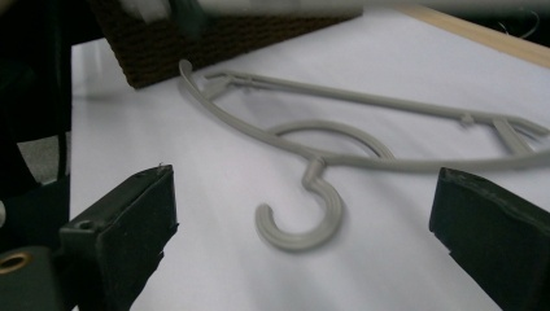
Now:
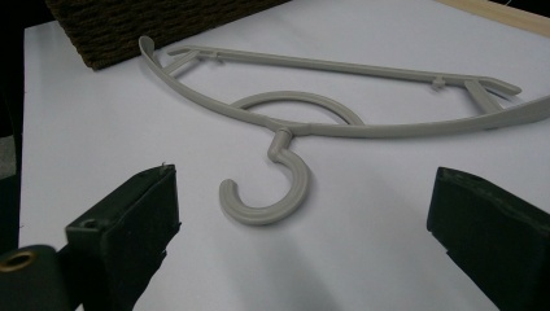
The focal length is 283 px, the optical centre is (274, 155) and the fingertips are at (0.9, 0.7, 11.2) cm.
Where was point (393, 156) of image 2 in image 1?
[423, 190]
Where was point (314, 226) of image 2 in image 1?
[347, 255]
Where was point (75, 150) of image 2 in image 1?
[119, 166]
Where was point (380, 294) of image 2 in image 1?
out of view
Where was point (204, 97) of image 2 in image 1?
[239, 122]
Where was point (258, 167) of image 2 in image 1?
[293, 194]
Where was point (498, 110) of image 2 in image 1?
[527, 151]
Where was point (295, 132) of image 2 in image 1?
[327, 161]
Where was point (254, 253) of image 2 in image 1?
[287, 277]
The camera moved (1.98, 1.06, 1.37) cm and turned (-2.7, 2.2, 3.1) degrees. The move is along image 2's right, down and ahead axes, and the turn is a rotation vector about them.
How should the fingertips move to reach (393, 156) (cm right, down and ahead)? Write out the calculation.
Same point in image 1: (423, 190)
Lens distortion: small
With the camera's turn undone = (423, 190) rotated by (2.7, -2.2, -3.1) degrees = (410, 168)
Disparity in x = 410 - 393 = 17 px
Pixels from centre = 410 - 274 = 136 px
Depth = (focal length * move right - pixels from centre * move ahead) / disparity = (283 * 1.98 - 136 * 1.37) / 17 = (560.34 - 186.32) / 17 = 374.02 / 17 = 22.0 cm
Right of the camera = (x - centre x) * depth / focal length = (393 - 274) * 22.0 / 283 = 9.3 cm
Down from the camera = (y - centre y) * depth / focal length = (156 - 155) * 22.0 / 283 = 0.1 cm
From the fingertips = (right, down, depth) - fingertips = (9.3, 0.1, 22.0) - (0.9, 0.7, 11.2) = (8.4, -0.6, 10.8) cm
If I closed now, would that point be between the fingertips? no
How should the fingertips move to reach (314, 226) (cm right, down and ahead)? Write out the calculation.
Same point in image 1: (347, 255)
Lens distortion: small
With the camera's turn undone = (347, 255) rotated by (2.7, -2.2, -3.1) degrees = (339, 236)
Disparity in x = 339 - 314 = 25 px
Pixels from centre = 339 - 274 = 65 px
Depth = (focal length * move right - pixels from centre * move ahead) / disparity = (283 * 1.98 - 65 * 1.37) / 25 = (560.34 - 89.05) / 25 = 471.29 / 25 = 18.9 cm
Right of the camera = (x - centre x) * depth / focal length = (314 - 274) * 18.9 / 283 = 2.7 cm
Down from the camera = (y - centre y) * depth / focal length = (226 - 155) * 18.9 / 283 = 4.7 cm
From the fingertips = (right, down, depth) - fingertips = (2.7, 4.7, 18.9) - (0.9, 0.7, 11.2) = (1.8, 4.0, 7.7) cm
If I closed now, would that point be between the fingertips? no
